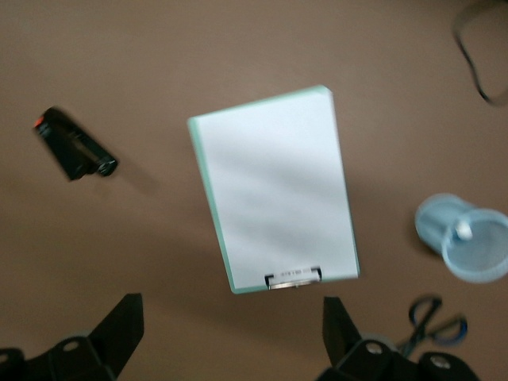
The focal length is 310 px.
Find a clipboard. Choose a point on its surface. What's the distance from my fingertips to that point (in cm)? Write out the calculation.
Where the fingertips would meet: pixel (235, 303), depth ≈ 16.4 cm
Clipboard: pixel (275, 186), depth ≈ 49.4 cm
Ahead = object depth - fingertip depth = 49.4 - 16.4 = 33.0 cm
Right of the fingertips ≈ 4.1 cm
Down from the fingertips ≈ -6.8 cm
Straight-line distance = sqrt(ahead^2 + right^2 + down^2) = sqrt(33.0^2 + 4.1^2 + (-6.8)^2) = 33.9 cm
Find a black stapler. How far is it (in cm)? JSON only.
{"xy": [75, 142], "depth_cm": 47.9}
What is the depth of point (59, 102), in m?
0.51
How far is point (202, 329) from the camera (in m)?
0.56
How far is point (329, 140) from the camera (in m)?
0.47
